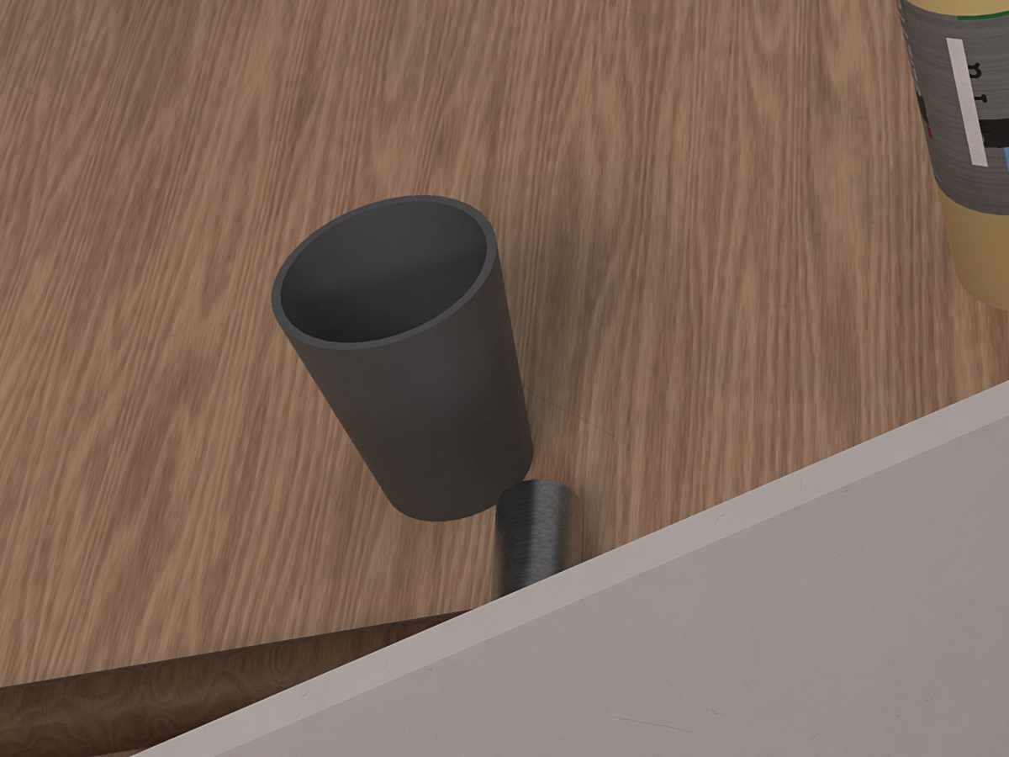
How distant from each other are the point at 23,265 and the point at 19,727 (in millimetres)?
265

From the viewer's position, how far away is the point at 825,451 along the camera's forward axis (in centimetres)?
88.5

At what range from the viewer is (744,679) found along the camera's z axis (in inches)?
28.49

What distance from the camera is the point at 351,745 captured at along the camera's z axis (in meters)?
0.70

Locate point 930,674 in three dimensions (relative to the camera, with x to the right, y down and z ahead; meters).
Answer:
(0.109, 0.076, 0.743)

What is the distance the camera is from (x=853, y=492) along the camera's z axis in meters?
0.70

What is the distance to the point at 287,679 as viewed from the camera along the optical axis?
0.84 m

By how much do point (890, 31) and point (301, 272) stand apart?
0.27 meters

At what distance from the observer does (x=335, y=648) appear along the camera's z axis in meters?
0.84

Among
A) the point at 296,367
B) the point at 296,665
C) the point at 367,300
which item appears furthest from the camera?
the point at 296,367

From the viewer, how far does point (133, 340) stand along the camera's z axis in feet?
3.35

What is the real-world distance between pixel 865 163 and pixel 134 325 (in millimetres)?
264

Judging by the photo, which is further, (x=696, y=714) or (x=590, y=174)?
(x=590, y=174)

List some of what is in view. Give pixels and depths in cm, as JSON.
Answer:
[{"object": "cup", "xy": [424, 379], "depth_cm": 85.9}]

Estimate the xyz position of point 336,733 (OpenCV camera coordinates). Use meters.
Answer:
(-0.040, 0.085, 0.693)

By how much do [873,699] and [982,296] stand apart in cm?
21.1

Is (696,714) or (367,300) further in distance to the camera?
(367,300)

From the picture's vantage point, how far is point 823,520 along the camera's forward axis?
2.299 ft
